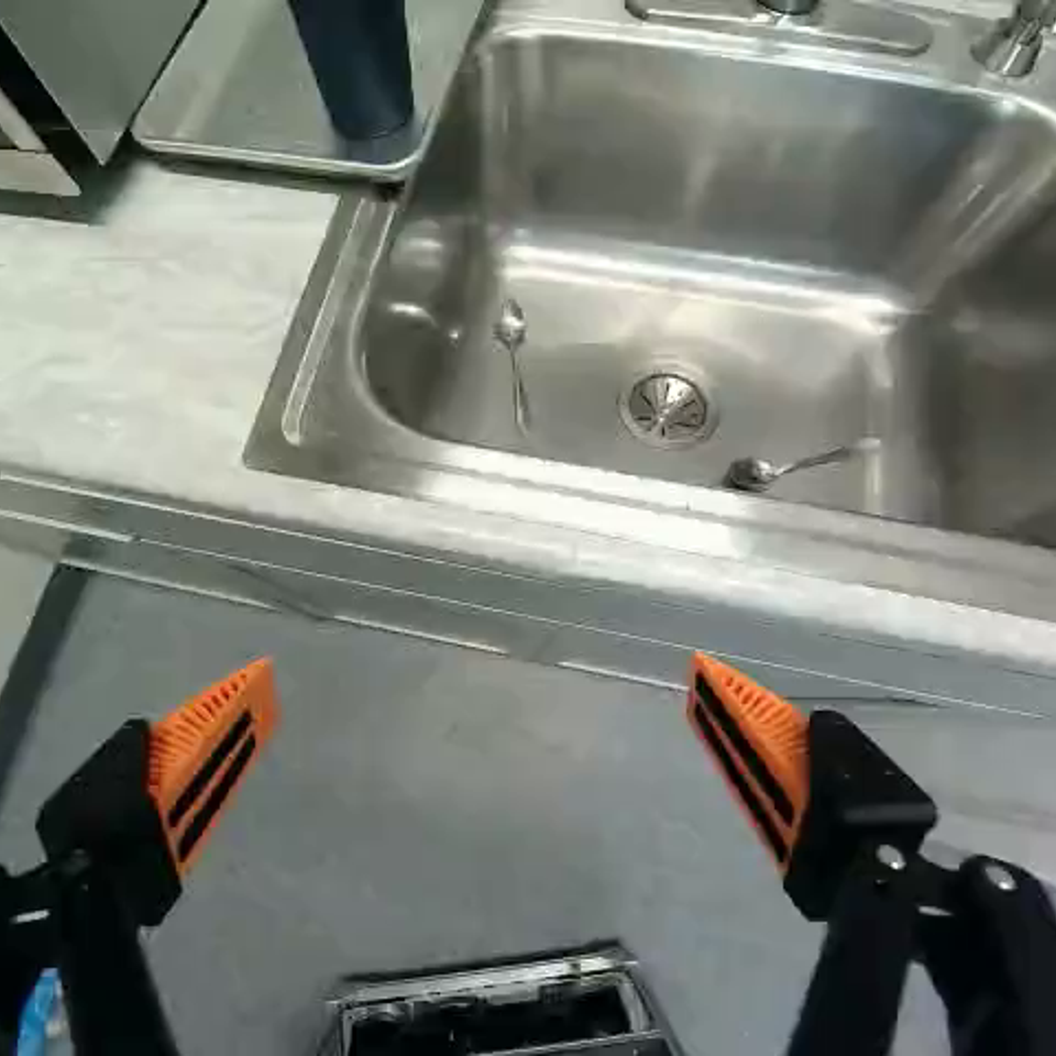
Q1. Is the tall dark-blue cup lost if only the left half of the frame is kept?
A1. no

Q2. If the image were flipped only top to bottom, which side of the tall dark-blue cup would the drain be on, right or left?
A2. right

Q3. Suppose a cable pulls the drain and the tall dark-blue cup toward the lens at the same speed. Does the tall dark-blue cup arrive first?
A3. yes

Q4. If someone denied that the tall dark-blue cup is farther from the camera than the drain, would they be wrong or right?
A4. right

